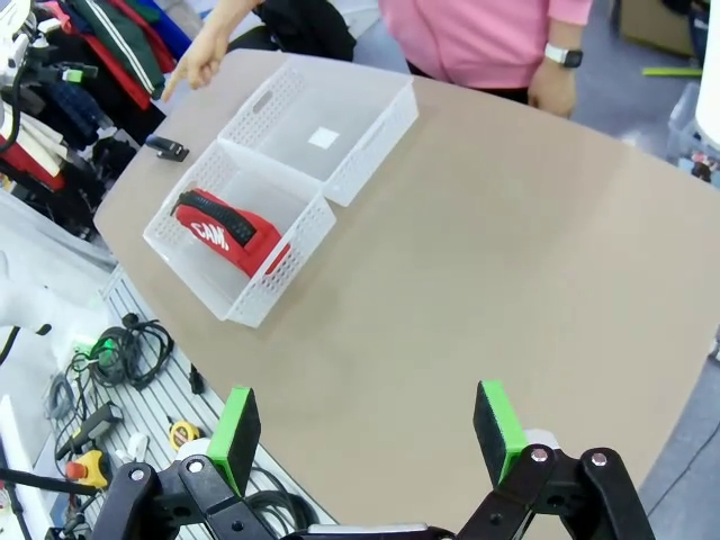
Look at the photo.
What's the camera depth reading for the point at x=615, y=231?

Maybe 41.9 cm.

From where the camera is, is the point at x=440, y=19 the more distant one compared to the point at x=174, y=232? Return a boolean.

false

Could you estimate how far the point at x=154, y=327 is from the camera?

I'd say 82.6 cm.

Range to the point at x=208, y=271?

The point at x=208, y=271 sits about 63.9 cm away.

Distance from the point at x=154, y=327 to the point at x=282, y=23?

Somewhere around 173.6 cm.

